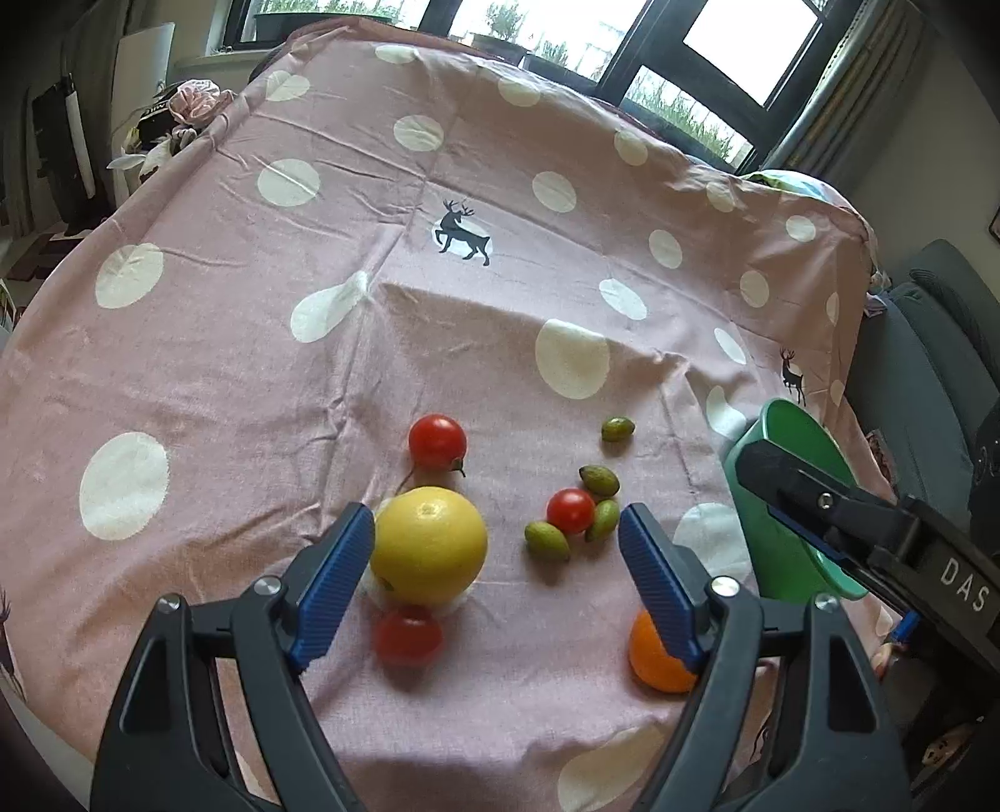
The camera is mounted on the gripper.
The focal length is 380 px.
1. what sideways direction should the green plastic bowl at <793, 571> move in to be centred in the image horizontally?
left
2. Does the big round yellow citrus fruit at <429, 553> have to move farther from or closer to the camera to get to the soft red tomato at <570, 508>?
farther
3. If the green plastic bowl at <793, 571> were picked up and set down at the stemmed red cherry tomato at <439, 446>, which way would it have moved across the image: left or right?
left
4. Seen in the photo, is the soft red tomato at <570, 508> positioned left or right of the green plastic bowl at <793, 571>?
left
5. Getting the green plastic bowl at <793, 571> to the big round yellow citrus fruit at <429, 553> means moving it which way on screen, right or left?
left
6. From this view, does the stemmed red cherry tomato at <439, 446> appear narrower than 0.7 in? Answer yes or no.
no
7. Down or up in the picture: which way must the stemmed red cherry tomato at <439, 446> go to end up at the green plastic bowl at <793, 571>?
down
